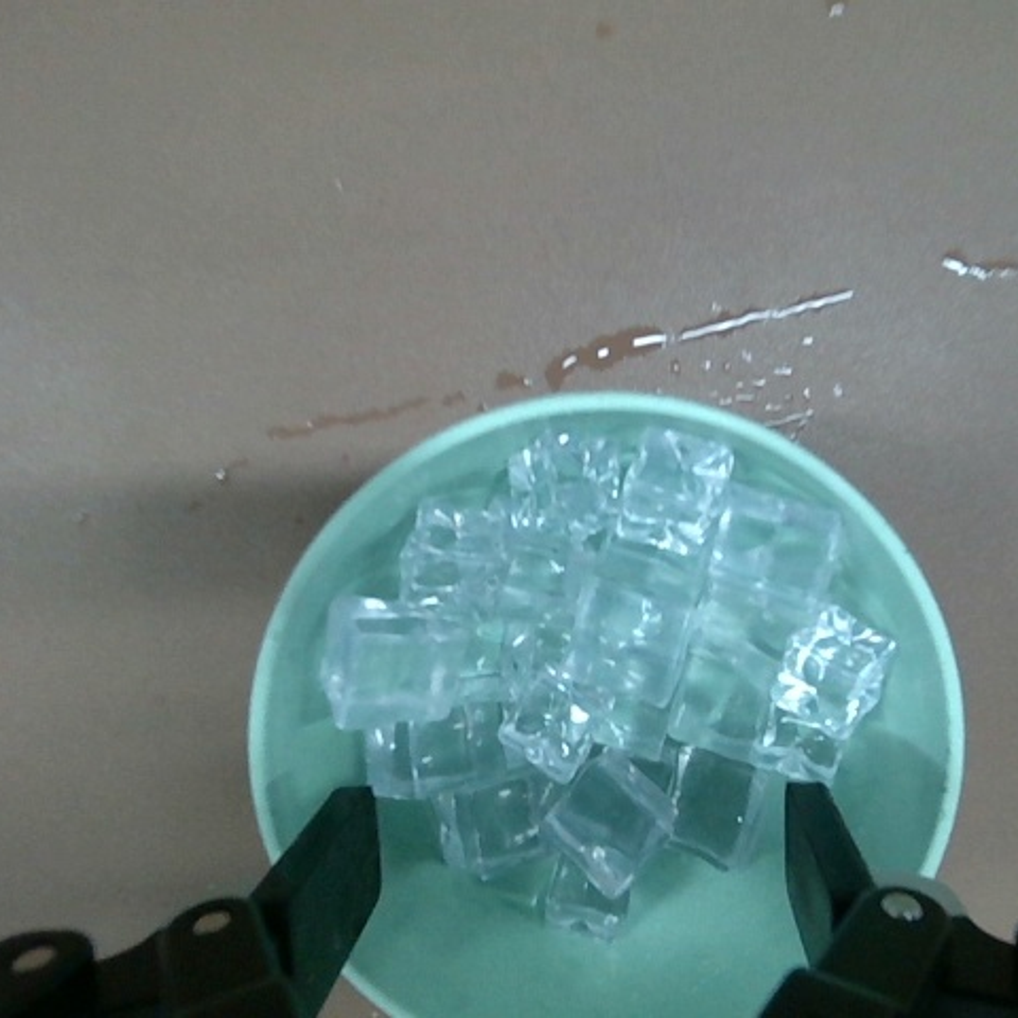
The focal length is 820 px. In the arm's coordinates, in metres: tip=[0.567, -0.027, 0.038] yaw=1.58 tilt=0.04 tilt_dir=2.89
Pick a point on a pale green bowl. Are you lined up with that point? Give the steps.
Pale green bowl: pixel (293, 639)
Where the gripper would land: (583, 779)
Gap right in the image ≈ -0.053 m
Gap up in the image ≈ 0.037 m
Image right, in the arm's axes = (cos(yaw), sin(yaw)) = (cos(1.58), sin(1.58)) = (-0.009, 1.000)
Image up, in the arm's axes = (-sin(yaw), cos(yaw)) = (-1.000, -0.009)
Move = gap right * image right + gap up * image up = -0.053 * (-0.009, 1.000) + 0.037 * (-1.000, -0.009) = (-0.037, -0.053) m
Goal = tip + move = (0.567, -0.027) + (-0.037, -0.053) = (0.530, -0.080) m
Length of the move = sqrt((-0.037)^2 + (-0.053)^2) = 0.065 m
Lined up (within 0.02 m)? 0.065 >= 0.02, so no
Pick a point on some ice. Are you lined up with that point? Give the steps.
Ice: pixel (599, 679)
Where the gripper would land: (583, 779)
Gap right in the image ≈ 0.004 m
Gap up in the image ≈ 0.023 m
Image right, in the arm's axes = (cos(yaw), sin(yaw)) = (cos(1.58), sin(1.58)) = (-0.009, 1.000)
Image up, in the arm's axes = (-sin(yaw), cos(yaw)) = (-1.000, -0.009)
Move = gap right * image right + gap up * image up = 0.004 * (-0.009, 1.000) + 0.023 * (-1.000, -0.009) = (-0.023, 0.004) m
Goal = tip + move = (0.567, -0.027) + (-0.023, 0.004) = (0.544, -0.023) m
Length of the move = sqrt((-0.023)^2 + 0.004^2) = 0.023 m
Lined up (within 0.02 m)? 0.023 >= 0.02, so no
